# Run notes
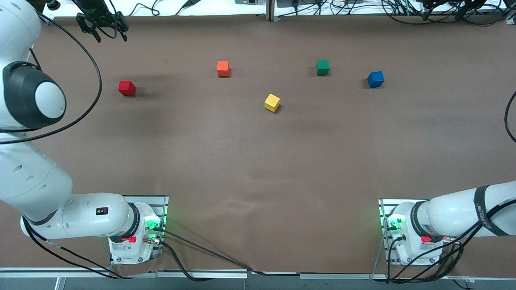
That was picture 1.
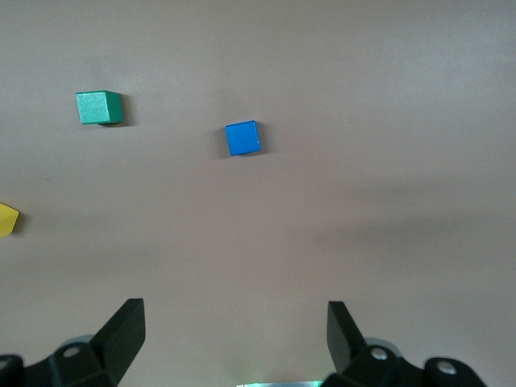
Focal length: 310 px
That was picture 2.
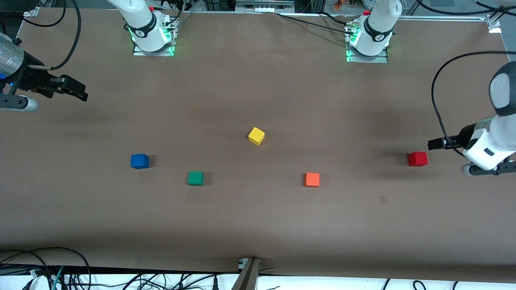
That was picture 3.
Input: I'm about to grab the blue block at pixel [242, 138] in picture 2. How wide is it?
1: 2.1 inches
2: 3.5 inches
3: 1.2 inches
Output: 1: 2.1 inches
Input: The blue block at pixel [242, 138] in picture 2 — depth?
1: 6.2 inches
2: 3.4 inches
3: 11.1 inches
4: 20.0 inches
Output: 4: 20.0 inches
